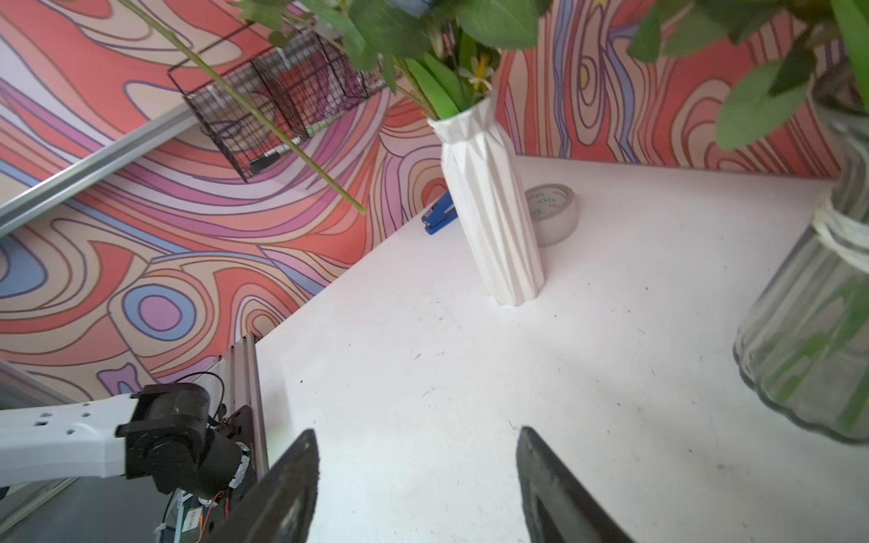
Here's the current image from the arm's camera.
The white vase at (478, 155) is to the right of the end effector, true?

Yes.

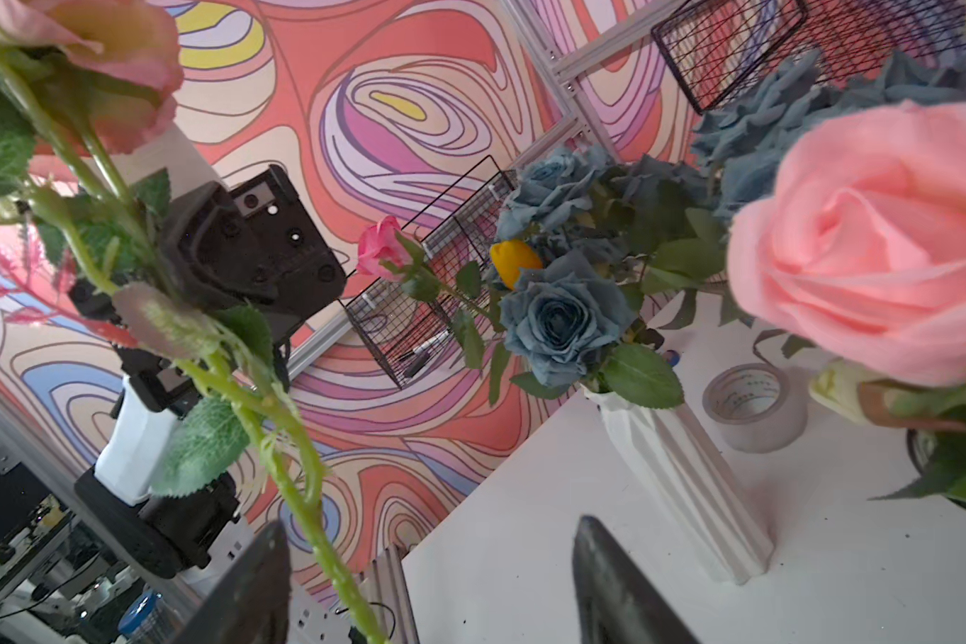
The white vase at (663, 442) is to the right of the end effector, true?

Yes.

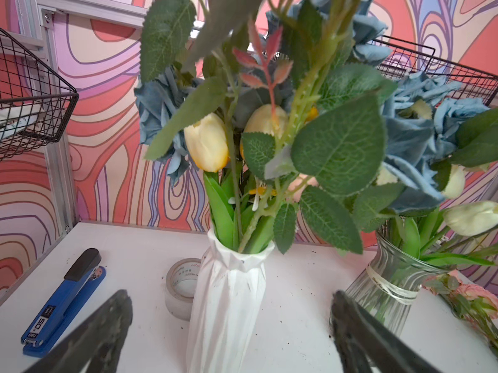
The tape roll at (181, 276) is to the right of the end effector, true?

No.

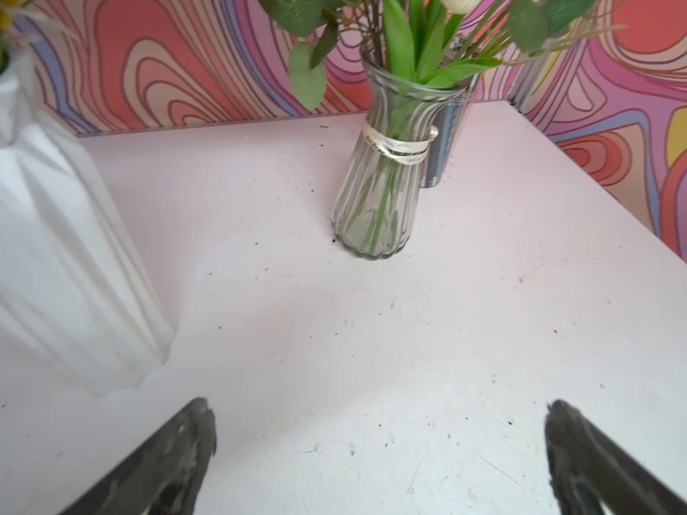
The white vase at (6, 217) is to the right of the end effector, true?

No.

